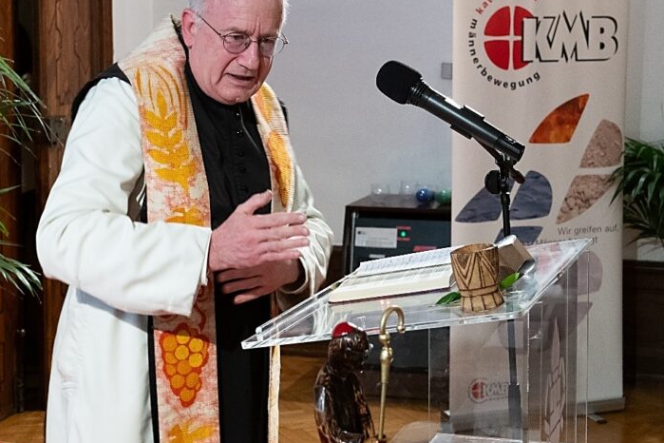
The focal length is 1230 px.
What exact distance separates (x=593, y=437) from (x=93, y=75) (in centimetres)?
287

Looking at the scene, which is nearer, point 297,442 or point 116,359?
point 116,359

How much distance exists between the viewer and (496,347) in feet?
7.24

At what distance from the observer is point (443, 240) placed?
5819 mm

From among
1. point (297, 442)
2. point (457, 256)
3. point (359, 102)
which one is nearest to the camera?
point (457, 256)

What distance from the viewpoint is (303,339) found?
6.28 ft

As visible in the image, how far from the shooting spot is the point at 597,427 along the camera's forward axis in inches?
207

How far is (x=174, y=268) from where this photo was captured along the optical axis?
84.4 inches

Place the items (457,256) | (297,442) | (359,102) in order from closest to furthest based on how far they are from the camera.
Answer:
(457,256), (297,442), (359,102)

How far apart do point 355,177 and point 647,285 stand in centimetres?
163

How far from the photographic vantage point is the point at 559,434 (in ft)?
8.11

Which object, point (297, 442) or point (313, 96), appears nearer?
point (297, 442)

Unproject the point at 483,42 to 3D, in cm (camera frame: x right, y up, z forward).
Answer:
(63, 75, 516)

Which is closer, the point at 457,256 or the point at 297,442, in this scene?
the point at 457,256

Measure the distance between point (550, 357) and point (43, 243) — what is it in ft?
3.17

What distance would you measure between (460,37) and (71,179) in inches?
126

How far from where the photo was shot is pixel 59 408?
91.4 inches

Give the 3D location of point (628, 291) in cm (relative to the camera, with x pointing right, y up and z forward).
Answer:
(148, -35, 609)

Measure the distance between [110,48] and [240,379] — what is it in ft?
12.6

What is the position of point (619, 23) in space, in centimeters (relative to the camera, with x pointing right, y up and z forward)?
(123, 85, 523)

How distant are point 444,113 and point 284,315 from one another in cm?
64

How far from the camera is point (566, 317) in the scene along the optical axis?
255 centimetres

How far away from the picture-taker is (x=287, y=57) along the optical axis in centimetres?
664
